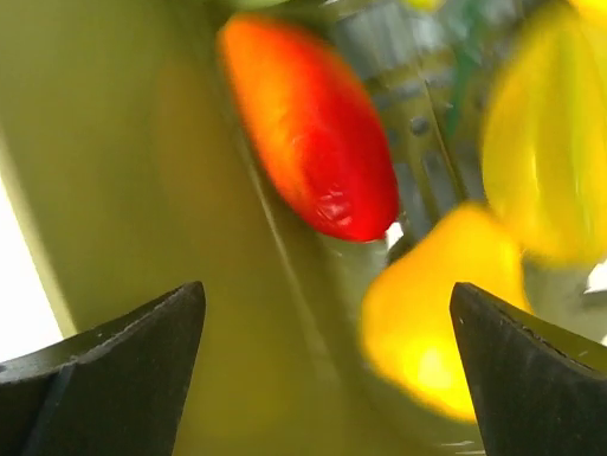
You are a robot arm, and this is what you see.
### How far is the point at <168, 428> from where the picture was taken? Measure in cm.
10.7 centimetres.

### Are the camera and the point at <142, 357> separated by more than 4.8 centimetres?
Yes.

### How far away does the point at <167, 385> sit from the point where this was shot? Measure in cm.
10.5 centimetres.

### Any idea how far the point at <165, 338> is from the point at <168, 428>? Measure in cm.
2.2 centimetres.

